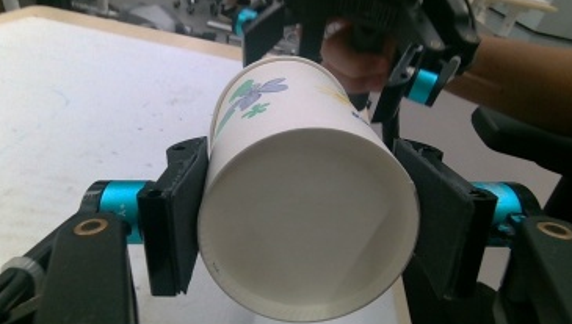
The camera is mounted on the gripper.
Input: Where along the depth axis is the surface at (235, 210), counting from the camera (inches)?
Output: 3.1 inches
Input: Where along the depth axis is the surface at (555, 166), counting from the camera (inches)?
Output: 14.4 inches
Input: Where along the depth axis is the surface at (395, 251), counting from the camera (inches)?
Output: 3.3 inches
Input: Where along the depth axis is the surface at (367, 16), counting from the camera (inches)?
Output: 8.3 inches
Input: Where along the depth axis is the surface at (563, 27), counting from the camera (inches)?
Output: 161.1 inches
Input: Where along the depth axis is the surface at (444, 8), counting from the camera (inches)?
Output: 7.6 inches
